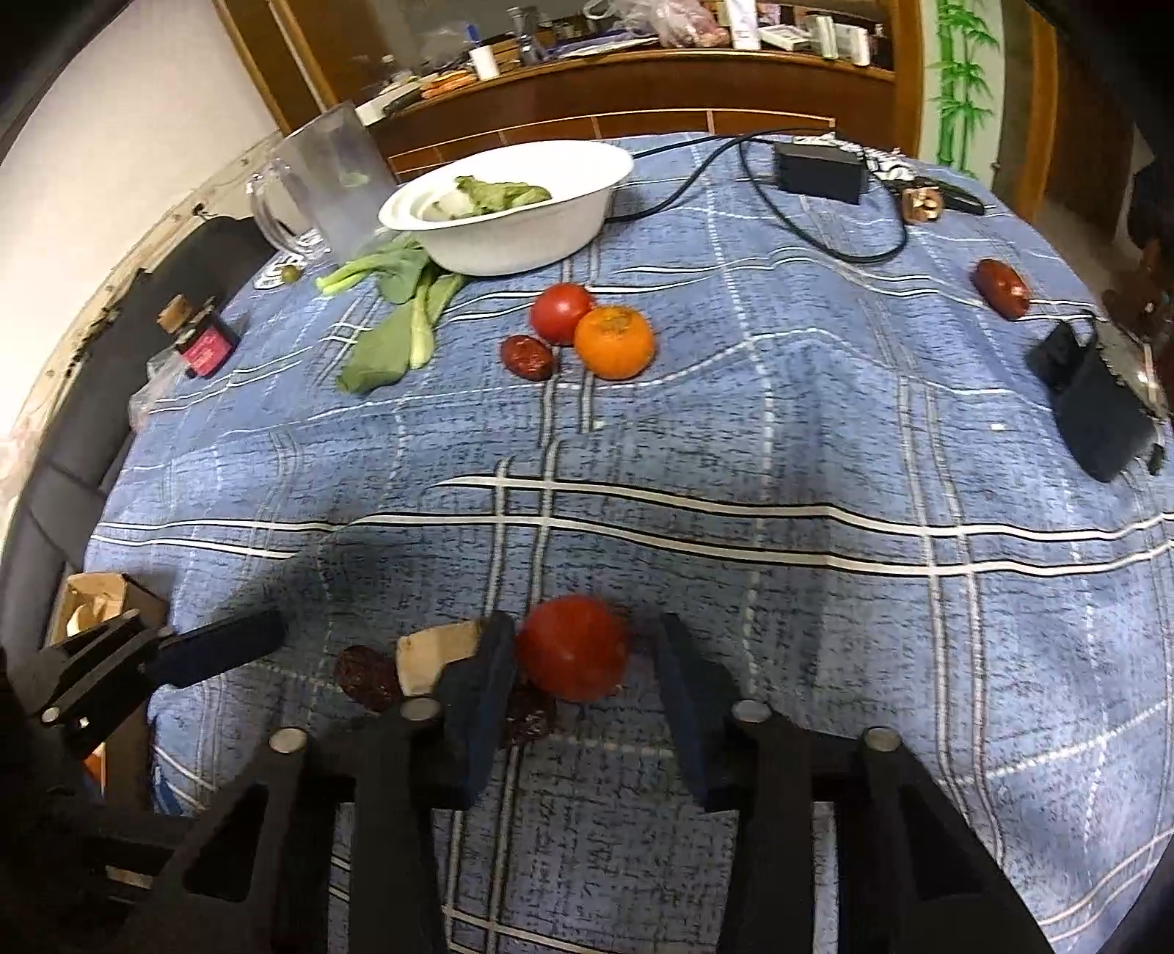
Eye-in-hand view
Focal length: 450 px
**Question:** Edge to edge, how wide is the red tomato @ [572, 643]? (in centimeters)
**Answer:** 3.0 cm.

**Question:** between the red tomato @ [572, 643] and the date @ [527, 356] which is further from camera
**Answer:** The date.

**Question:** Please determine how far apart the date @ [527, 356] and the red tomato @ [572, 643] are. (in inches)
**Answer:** 5.0 in.

